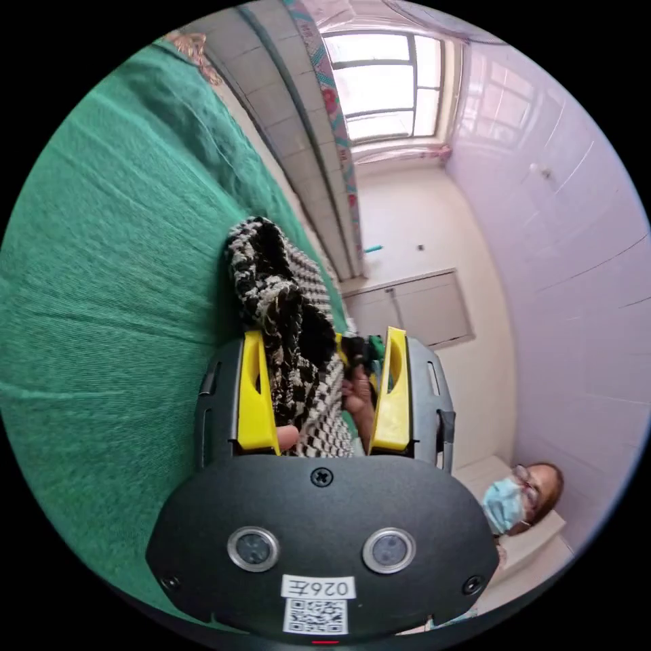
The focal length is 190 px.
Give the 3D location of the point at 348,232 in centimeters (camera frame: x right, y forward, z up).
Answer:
(24.9, 205.1, 115.0)

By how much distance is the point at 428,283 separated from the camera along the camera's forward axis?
3208 mm

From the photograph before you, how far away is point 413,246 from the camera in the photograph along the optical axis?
326.2cm

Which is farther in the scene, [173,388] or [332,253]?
[332,253]

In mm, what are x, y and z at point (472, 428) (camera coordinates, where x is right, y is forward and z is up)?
(2960, 2915, -1961)

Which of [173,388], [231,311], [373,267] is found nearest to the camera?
[173,388]

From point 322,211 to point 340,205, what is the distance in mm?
177

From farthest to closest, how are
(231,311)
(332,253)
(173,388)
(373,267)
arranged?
(373,267)
(332,253)
(231,311)
(173,388)

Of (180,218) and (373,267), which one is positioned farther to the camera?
(373,267)

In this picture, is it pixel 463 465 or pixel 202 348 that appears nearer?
pixel 202 348

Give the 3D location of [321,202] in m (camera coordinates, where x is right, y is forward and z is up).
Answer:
(-0.051, 1.490, 1.159)

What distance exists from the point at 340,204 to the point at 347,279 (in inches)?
77.69

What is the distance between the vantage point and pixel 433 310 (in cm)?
318.6

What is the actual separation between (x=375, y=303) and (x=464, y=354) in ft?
6.469

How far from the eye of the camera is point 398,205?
3.300 metres

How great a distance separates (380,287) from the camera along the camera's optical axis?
3381 mm

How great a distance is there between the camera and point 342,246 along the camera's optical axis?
232.3 cm

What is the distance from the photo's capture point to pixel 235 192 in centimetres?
29.5

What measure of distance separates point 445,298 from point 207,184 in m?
3.801

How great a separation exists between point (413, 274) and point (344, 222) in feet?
6.629

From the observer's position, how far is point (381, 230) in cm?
337.8

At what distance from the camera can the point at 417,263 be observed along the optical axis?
325.3cm

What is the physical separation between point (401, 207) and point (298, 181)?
10.017 feet
